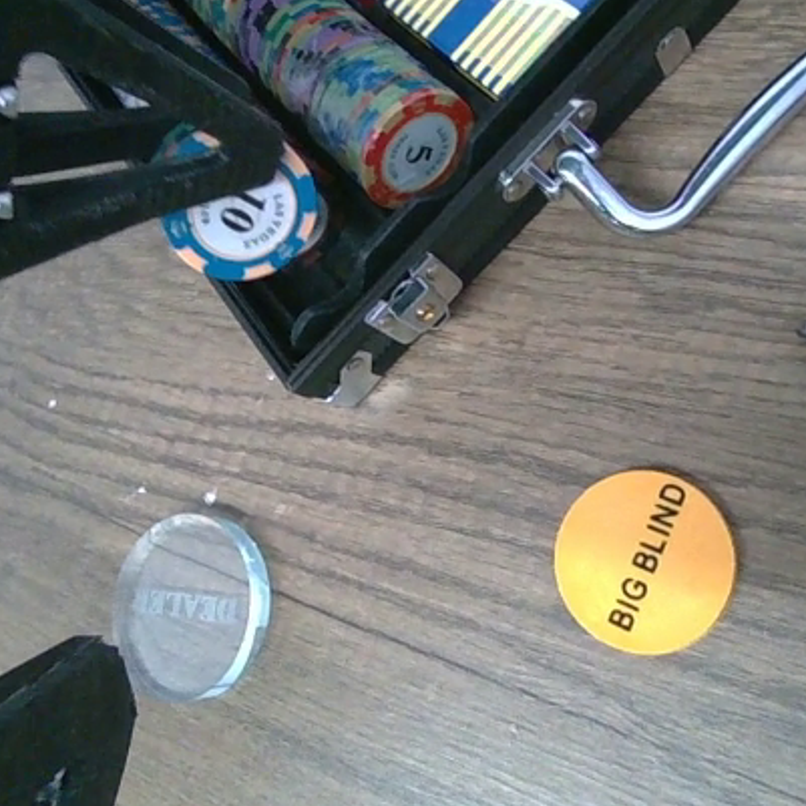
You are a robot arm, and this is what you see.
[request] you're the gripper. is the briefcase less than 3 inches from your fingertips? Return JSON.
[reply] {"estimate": false}
